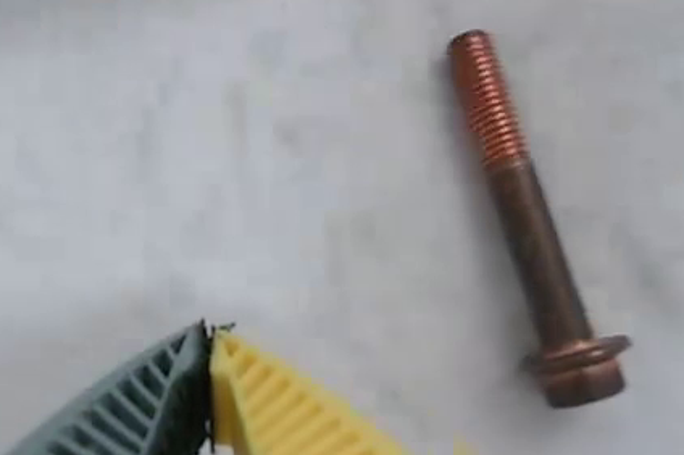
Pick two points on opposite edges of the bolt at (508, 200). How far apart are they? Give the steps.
Actual span ~ 7.3 cm
Endpoints: (447, 67), (599, 398)
Apparent span = sqrt((599 - 447)**2 + (398 - 67)**2) = 364 px
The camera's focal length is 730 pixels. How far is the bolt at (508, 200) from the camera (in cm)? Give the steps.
Distance from the camera = focal length * actual span / apparent span = 730 * 7.3 / 364 = 14.6 cm
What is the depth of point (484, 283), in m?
0.151
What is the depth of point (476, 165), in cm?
15.5
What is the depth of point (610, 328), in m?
0.150
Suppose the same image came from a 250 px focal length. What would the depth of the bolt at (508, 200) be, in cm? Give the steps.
Distance from the camera = focal length * actual span / apparent span = 250 * 7.3 / 364 = 5.0 cm
